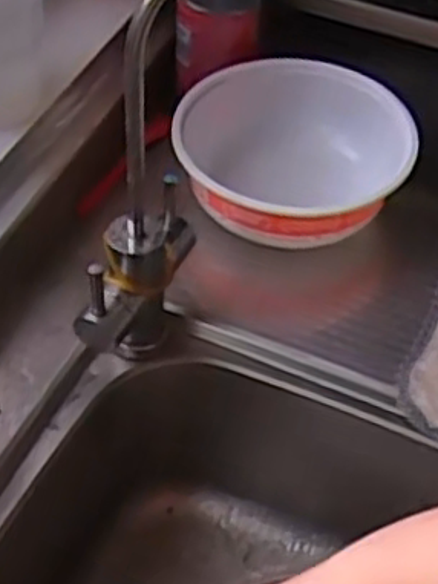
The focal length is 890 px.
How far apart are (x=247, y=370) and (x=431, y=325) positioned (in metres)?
0.13

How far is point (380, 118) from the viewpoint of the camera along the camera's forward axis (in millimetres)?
709

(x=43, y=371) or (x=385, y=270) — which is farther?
(x=385, y=270)

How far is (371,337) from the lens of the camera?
24.89 inches

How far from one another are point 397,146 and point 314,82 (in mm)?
102

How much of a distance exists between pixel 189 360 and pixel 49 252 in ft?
0.48

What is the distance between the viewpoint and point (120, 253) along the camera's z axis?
540 millimetres

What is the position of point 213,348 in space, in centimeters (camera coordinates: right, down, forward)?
(-0.4, 4.0, 62.7)

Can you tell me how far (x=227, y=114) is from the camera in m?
0.72

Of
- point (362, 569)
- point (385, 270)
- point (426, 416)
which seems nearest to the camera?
point (362, 569)

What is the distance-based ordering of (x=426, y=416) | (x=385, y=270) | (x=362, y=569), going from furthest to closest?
1. (x=385, y=270)
2. (x=426, y=416)
3. (x=362, y=569)

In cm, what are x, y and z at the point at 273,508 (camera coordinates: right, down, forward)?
(4.4, 17.5, 71.5)

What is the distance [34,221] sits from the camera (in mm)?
644

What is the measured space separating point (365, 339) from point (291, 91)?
0.22 meters

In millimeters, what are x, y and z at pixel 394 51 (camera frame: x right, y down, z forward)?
(142, -195, 768)

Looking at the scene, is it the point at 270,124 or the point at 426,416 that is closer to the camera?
the point at 426,416

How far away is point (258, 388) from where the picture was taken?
24.46 inches

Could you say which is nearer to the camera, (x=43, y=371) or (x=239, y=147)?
(x=43, y=371)

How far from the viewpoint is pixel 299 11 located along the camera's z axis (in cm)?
76.7

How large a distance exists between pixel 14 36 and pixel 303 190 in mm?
257

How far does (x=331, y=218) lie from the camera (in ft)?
2.07

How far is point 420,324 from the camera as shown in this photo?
63.9cm

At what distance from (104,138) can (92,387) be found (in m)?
0.18
